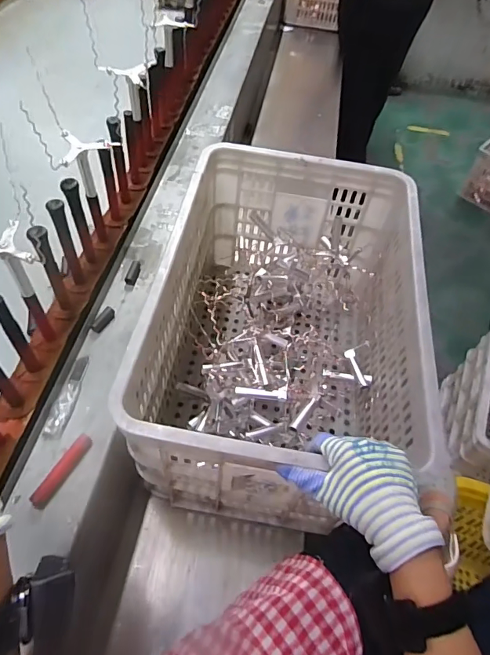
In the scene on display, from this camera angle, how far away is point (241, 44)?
134.0 cm

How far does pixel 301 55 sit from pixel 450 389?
1482 mm

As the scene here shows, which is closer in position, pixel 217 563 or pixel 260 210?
pixel 217 563

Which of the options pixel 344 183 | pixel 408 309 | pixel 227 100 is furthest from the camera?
pixel 227 100

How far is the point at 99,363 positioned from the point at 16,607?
34.0 cm

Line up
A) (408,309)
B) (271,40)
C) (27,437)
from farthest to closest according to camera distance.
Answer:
(271,40), (408,309), (27,437)

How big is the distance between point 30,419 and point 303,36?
201.7cm

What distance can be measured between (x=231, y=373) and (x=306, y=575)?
0.31m

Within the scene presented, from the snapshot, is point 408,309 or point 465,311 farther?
point 465,311

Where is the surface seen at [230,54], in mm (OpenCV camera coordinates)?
(-44, -795, 1288)

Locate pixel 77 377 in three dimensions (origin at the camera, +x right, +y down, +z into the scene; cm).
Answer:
(-23.1, 6.8, 60.4)

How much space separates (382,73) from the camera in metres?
1.85

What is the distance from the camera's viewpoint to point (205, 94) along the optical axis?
1.14 m

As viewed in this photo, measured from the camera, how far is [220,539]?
0.67 meters

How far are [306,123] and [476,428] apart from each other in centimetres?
107.1

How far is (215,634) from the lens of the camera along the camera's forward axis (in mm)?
480

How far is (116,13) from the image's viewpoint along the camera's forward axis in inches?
57.09

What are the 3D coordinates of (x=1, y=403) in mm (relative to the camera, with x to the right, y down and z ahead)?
(-307, 95, 555)

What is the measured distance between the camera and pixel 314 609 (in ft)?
1.55

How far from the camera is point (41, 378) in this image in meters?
0.58

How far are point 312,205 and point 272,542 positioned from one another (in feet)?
1.94

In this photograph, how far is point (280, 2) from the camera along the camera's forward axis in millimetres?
1953
